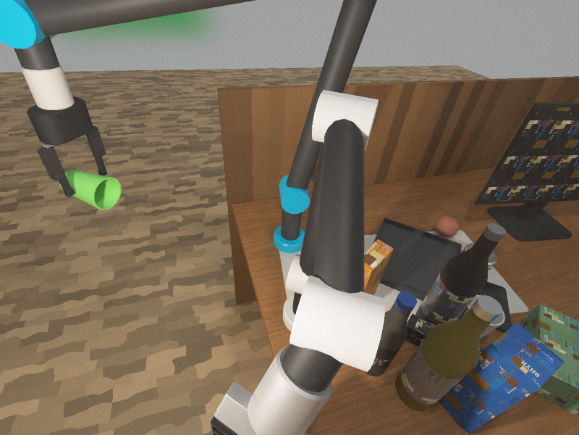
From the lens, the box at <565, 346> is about 611 millimetres away.
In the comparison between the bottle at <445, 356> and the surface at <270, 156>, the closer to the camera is the bottle at <445, 356>.
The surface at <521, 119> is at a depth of 1218 millimetres.
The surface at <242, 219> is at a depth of 953 millimetres.
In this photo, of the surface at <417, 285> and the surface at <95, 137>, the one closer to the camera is the surface at <95, 137>.
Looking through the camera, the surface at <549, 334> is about 630 millimetres away.
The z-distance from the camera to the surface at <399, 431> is 543 millimetres.
